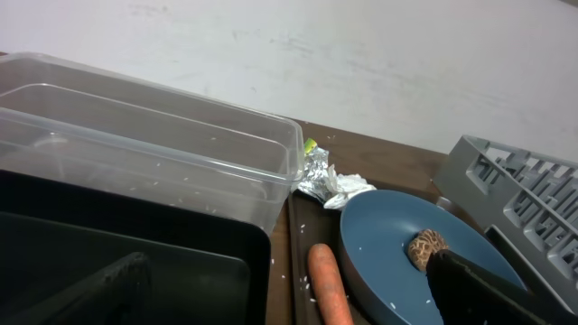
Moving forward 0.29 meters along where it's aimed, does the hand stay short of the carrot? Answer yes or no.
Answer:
no
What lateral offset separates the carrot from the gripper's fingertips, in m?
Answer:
0.031 meters to the right
